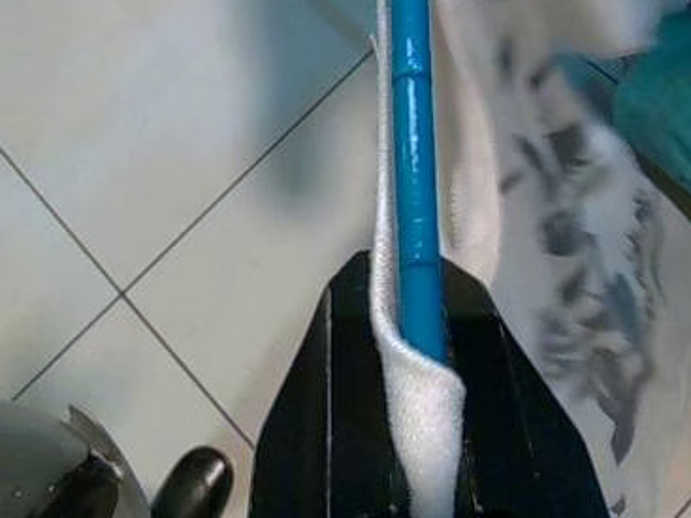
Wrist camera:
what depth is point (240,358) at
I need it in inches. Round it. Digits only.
32
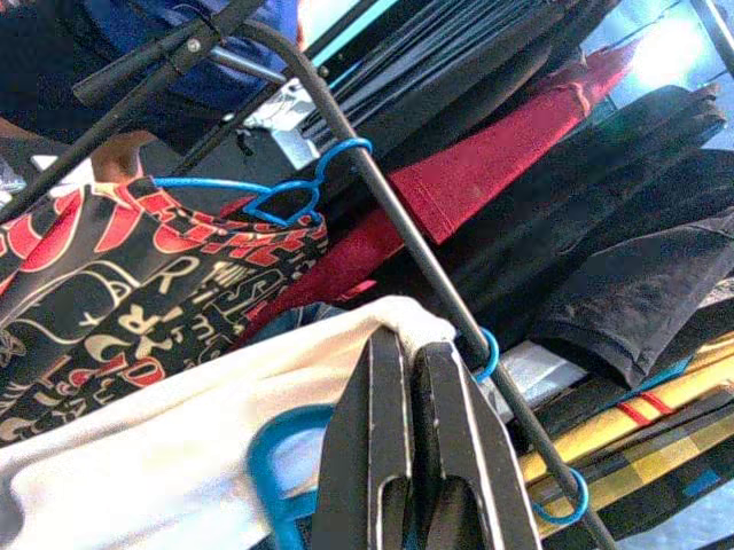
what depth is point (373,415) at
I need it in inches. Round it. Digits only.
3
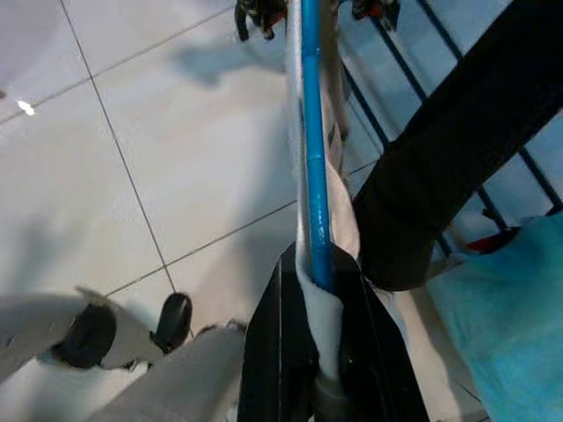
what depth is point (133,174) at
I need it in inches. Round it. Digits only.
33
